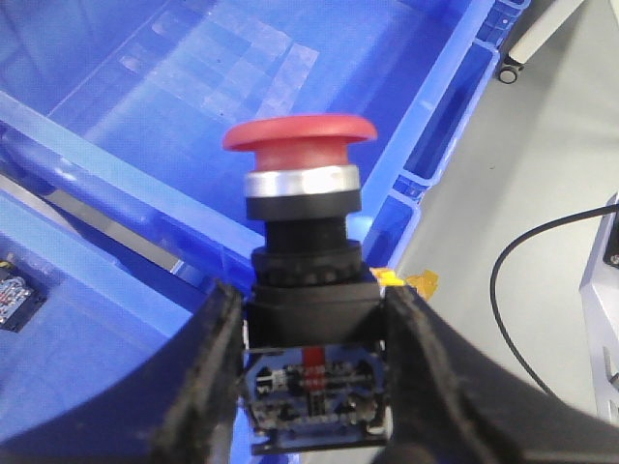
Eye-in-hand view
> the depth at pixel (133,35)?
0.526 m.
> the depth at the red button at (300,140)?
0.112 m.
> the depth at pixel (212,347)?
0.085 m.
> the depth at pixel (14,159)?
0.309 m.
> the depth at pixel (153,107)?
0.490 m.
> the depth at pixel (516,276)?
1.310 m.
